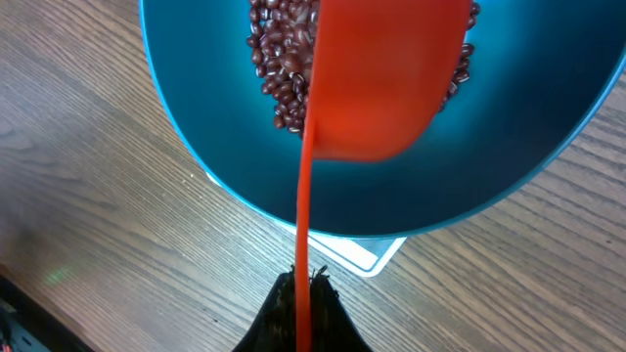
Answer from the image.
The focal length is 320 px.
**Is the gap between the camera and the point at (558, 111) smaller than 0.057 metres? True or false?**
false

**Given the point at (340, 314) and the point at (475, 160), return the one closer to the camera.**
the point at (340, 314)

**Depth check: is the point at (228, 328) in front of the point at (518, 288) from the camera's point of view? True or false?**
false

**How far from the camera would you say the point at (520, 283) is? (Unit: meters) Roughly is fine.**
0.21 metres

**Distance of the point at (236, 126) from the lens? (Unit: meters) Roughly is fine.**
0.16 metres

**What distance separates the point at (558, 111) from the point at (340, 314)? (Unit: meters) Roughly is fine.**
0.10 metres

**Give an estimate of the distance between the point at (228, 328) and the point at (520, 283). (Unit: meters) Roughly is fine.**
0.25 metres

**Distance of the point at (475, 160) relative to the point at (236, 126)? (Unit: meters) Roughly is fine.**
0.11 metres

